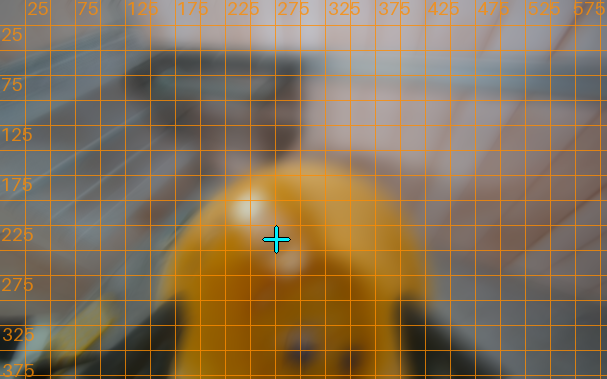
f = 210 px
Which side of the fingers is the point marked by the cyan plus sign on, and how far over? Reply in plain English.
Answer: About 0.014m to the left, I think.
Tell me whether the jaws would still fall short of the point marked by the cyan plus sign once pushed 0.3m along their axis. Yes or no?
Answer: no
